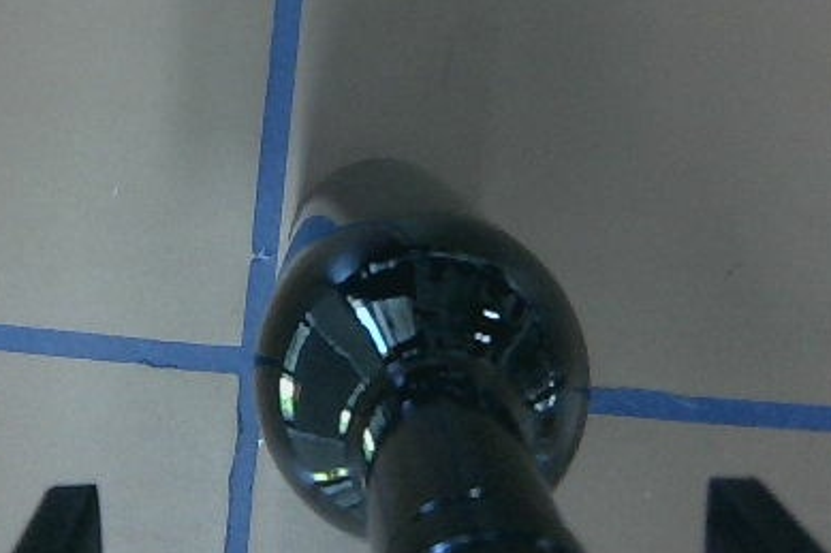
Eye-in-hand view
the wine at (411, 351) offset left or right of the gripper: 5 mm to the right
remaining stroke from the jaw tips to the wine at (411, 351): 32 mm
